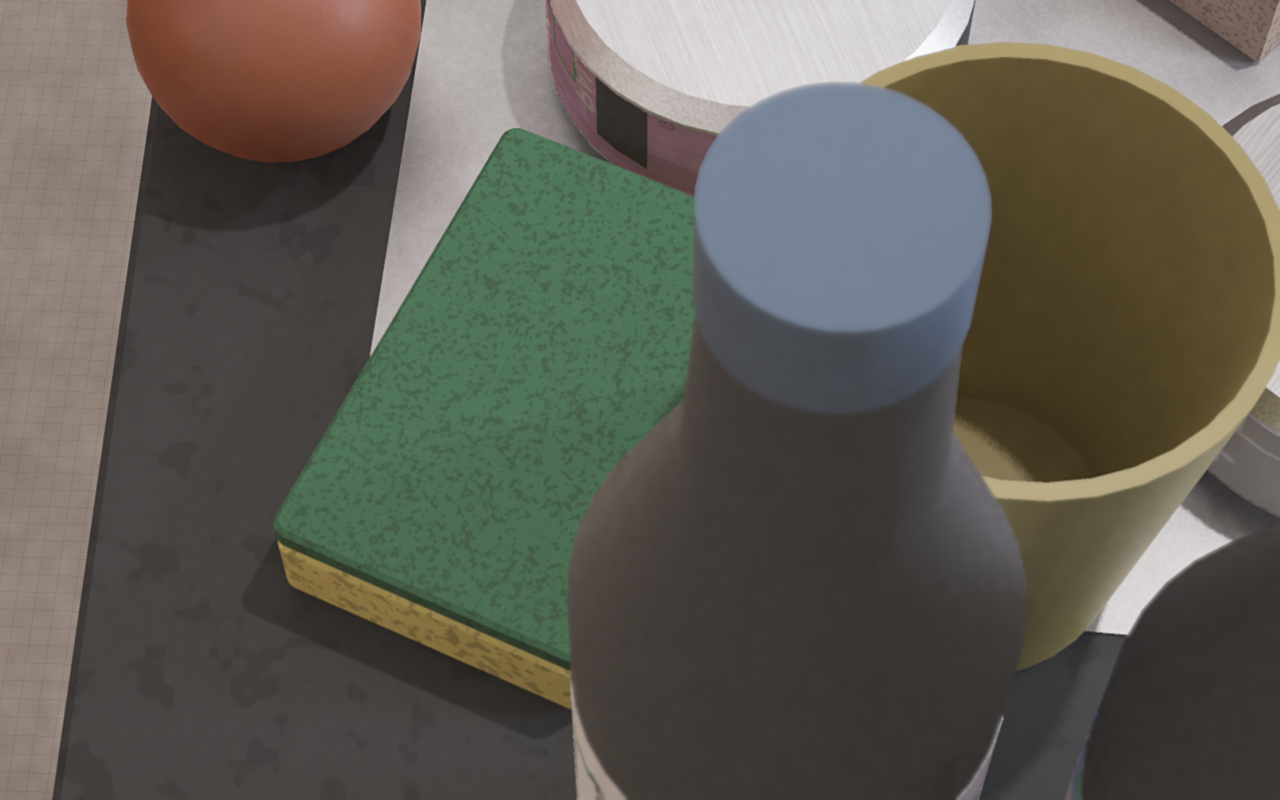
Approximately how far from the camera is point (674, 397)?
507 millimetres

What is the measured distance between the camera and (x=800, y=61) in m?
0.53

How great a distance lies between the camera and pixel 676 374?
1.672 feet

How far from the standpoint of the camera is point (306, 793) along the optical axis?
49.8 centimetres

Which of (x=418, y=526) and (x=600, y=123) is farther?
(x=600, y=123)

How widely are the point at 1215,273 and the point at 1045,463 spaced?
7.4 centimetres

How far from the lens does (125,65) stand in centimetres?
132.7

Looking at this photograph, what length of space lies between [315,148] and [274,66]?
2.4 centimetres

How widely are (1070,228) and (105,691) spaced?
0.19 m

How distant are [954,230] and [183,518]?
272 mm

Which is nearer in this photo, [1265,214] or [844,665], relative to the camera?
[844,665]

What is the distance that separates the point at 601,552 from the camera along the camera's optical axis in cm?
35.3

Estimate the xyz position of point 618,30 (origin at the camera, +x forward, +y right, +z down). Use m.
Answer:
(0.534, -0.004, -0.070)

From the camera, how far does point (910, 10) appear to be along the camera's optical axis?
0.54m

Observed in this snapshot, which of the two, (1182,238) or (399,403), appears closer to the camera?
(1182,238)

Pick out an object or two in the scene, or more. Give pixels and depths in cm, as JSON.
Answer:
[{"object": "bottle", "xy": [807, 488], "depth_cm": 30.6}]

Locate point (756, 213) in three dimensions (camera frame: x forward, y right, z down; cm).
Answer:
(28.3, 1.2, -1.9)

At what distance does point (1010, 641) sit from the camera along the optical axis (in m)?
0.36
